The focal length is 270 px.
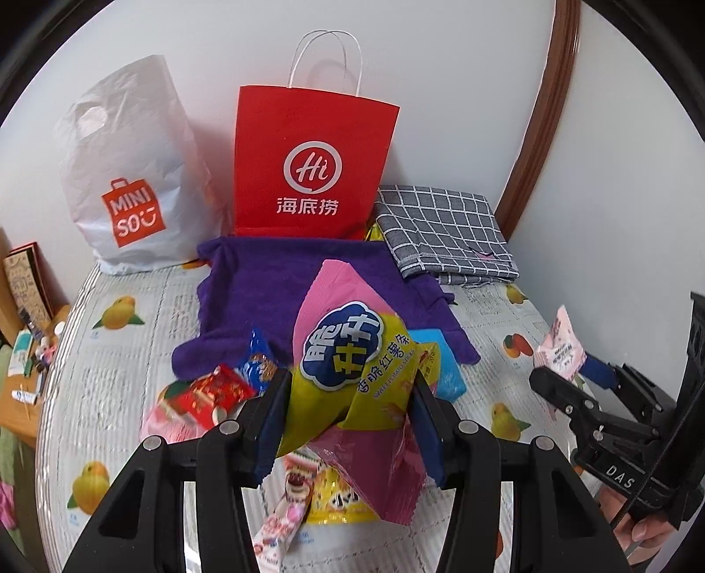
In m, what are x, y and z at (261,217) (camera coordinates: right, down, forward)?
(-0.133, -0.138, 0.391)

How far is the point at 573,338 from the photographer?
0.153m

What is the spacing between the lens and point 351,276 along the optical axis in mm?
120

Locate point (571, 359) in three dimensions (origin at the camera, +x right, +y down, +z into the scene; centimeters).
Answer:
(16.6, 3.9, 14.7)

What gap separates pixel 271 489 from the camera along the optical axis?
199 millimetres

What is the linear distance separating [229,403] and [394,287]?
0.305 meters

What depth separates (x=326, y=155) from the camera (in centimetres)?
34.3

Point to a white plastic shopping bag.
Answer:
[128,176]

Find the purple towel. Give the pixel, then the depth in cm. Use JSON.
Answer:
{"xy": [282, 282], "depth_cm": 39.0}

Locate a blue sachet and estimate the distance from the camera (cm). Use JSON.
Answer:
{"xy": [260, 366], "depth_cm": 25.2}

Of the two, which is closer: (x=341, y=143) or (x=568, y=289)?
(x=341, y=143)

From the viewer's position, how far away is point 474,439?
64mm

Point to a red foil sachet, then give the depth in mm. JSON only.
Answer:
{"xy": [211, 392], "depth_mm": 230}

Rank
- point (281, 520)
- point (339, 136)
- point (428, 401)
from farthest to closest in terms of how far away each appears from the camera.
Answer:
point (339, 136)
point (281, 520)
point (428, 401)

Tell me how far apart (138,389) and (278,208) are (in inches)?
12.58

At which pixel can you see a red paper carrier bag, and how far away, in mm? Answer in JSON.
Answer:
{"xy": [308, 162], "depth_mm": 343}

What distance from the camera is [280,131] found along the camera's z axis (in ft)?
0.978

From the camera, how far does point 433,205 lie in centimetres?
54.4

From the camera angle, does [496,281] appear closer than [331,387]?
No

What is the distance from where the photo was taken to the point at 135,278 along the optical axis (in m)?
0.334

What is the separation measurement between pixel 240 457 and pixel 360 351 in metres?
0.053

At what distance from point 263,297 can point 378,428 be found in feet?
0.996
